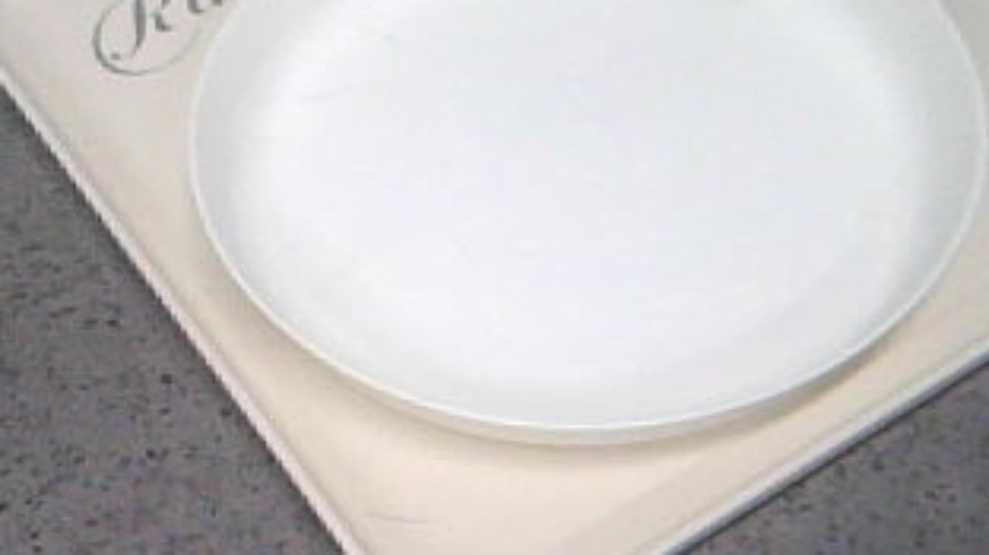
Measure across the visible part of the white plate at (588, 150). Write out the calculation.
Real span ~ 18.2 cm
Edges: (191, 147), (984, 147)
Span in pixels = 984 - 191 = 793 px
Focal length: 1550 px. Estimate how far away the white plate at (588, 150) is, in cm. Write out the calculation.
Distance from the camera = focal length * real span / span in pixels = 1550 * 18.2 / 793 = 35.6 cm
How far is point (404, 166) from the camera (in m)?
0.386
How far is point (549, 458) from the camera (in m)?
0.337
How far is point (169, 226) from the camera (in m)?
0.384
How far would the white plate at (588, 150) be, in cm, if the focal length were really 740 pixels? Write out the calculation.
Distance from the camera = focal length * real span / span in pixels = 740 * 18.2 / 793 = 17.0 cm
